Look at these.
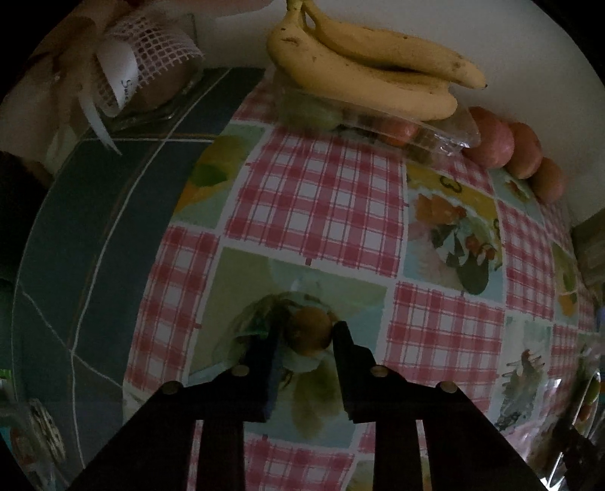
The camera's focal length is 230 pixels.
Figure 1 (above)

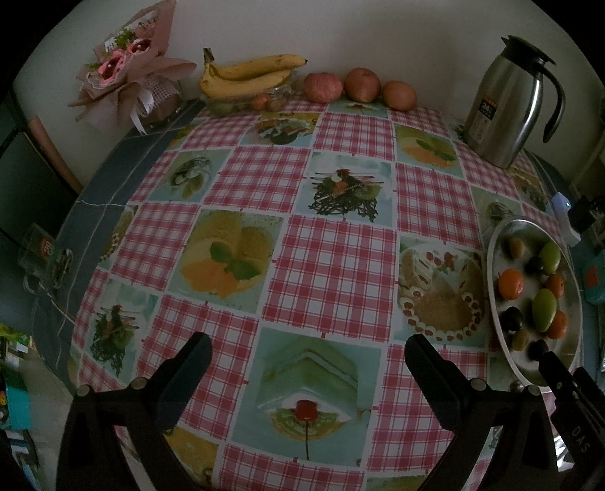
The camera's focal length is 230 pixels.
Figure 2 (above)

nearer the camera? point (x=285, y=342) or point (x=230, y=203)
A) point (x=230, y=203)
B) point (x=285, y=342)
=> B
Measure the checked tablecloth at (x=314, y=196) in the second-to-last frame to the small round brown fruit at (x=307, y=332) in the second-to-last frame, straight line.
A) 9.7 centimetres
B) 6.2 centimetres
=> A
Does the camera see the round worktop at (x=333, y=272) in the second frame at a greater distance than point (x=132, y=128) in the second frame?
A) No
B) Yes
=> A
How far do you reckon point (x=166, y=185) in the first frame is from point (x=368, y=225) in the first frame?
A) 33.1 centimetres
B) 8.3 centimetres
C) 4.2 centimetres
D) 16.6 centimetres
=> D
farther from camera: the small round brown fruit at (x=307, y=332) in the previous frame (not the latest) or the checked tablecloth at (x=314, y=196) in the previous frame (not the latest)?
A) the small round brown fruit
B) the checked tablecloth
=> B
